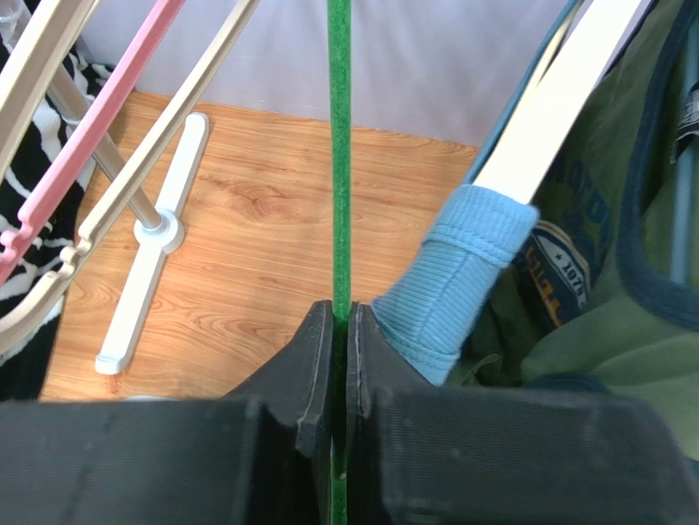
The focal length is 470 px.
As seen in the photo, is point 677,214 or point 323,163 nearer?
point 677,214

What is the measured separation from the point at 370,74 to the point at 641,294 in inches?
18.50

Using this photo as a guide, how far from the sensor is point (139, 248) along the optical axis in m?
0.615

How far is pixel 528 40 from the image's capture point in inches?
20.10

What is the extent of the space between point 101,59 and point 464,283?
0.715 m

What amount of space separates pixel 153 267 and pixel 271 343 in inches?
7.05

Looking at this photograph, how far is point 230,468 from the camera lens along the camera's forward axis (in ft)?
0.107

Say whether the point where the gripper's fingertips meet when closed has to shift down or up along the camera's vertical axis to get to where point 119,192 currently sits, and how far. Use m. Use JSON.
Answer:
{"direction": "up", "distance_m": 0.056}

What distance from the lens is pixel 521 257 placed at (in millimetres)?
509

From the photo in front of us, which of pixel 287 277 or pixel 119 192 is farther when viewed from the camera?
pixel 287 277

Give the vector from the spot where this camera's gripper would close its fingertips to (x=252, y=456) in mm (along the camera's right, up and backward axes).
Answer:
(-3, 2, 113)

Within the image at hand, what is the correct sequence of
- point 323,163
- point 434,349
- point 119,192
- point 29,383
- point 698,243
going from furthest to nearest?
point 323,163, point 29,383, point 119,192, point 698,243, point 434,349

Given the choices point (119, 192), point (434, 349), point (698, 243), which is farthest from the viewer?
point (119, 192)

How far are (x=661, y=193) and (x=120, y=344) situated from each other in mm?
545

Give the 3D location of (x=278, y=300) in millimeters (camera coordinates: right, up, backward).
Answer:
(-91, -47, -594)

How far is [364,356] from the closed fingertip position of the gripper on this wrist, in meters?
0.052

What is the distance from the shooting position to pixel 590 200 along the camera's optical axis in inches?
15.03

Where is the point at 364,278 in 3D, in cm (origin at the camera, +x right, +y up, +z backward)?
(1.9, -2.0, -60.9)

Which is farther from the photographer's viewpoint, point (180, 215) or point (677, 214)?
point (180, 215)

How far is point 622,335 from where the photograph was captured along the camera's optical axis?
0.220 m

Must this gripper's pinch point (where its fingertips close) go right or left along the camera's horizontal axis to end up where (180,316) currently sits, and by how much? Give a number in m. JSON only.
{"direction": "left", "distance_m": 0.208}

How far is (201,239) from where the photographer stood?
623mm

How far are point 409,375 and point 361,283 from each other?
20.37 inches

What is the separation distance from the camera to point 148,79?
26.99 inches

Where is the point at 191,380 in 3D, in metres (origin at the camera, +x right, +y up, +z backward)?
(-0.188, -0.141, -0.554)

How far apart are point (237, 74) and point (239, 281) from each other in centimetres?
28.8

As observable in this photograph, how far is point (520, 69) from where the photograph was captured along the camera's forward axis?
550 mm
